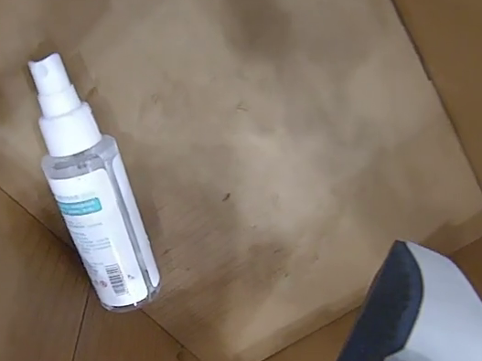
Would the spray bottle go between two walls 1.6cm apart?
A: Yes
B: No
B

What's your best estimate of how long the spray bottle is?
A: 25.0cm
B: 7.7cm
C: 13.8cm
C

